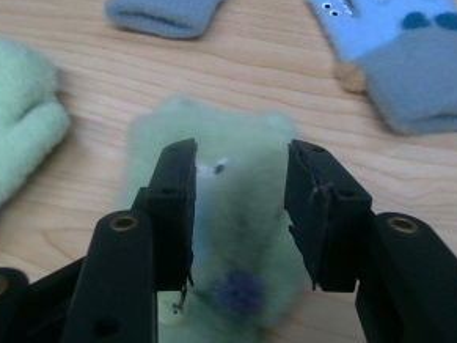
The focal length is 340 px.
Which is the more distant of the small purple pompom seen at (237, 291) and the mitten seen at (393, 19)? mitten
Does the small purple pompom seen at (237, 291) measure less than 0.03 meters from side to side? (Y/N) Y
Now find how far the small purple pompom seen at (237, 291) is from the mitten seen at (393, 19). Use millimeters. 161
